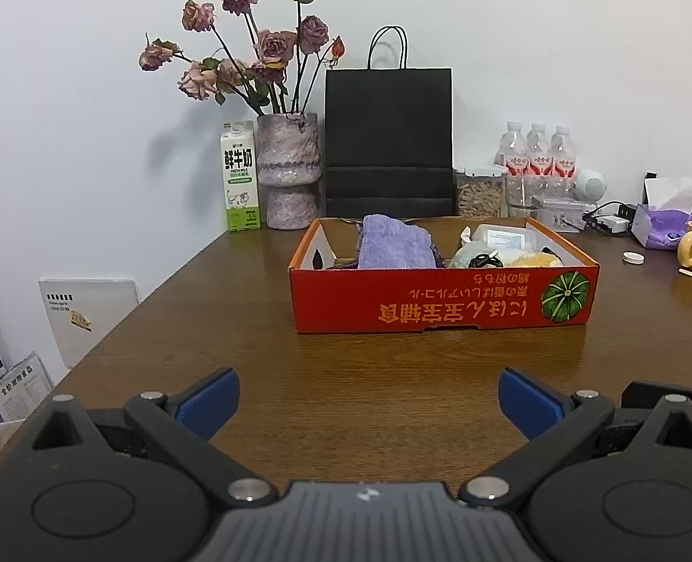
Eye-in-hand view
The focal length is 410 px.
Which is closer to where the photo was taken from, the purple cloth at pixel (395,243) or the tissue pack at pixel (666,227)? purple cloth
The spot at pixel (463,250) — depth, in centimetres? 48.5
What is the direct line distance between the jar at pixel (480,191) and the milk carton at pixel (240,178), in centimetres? 50.3
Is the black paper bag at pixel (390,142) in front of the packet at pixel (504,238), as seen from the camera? nope
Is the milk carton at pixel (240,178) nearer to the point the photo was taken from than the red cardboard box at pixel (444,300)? nope
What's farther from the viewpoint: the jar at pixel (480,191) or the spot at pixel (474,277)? jar at pixel (480,191)
